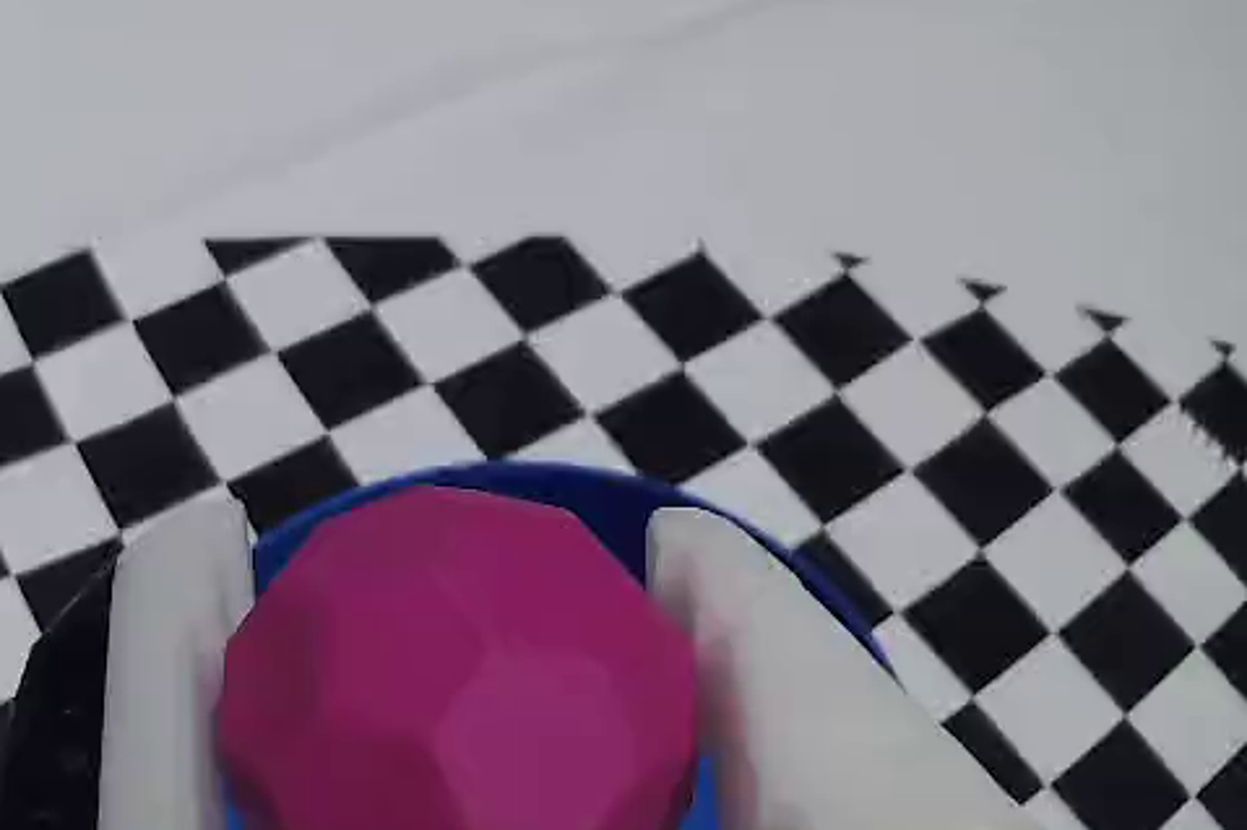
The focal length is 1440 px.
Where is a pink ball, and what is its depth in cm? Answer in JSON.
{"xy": [456, 709], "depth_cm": 8.3}
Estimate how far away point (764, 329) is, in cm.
25.7
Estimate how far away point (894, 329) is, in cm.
25.8
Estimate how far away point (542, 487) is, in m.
0.193
